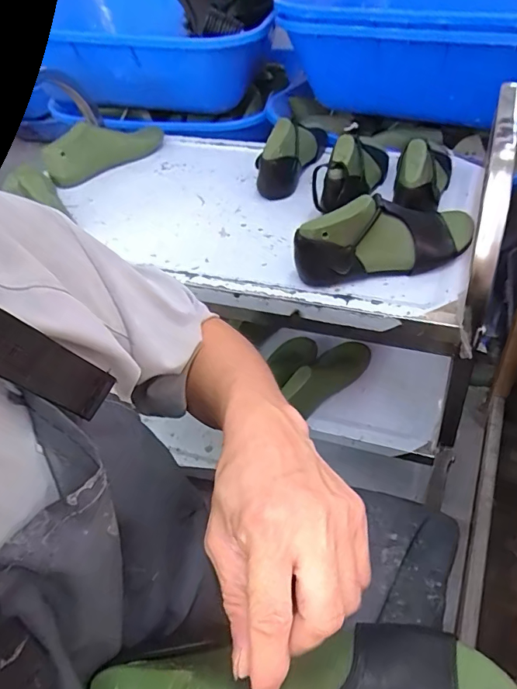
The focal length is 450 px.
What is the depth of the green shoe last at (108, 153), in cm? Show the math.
Endpoints: (47, 174), (158, 128)
Real size: about 23.2 cm
Size in the image = sqrt((158 - 47)^2 + (174 - 128)^2) = 120 px
Distance = focal length * real size / size in the image = 450 * 23.2 / 120 = 87.0 cm
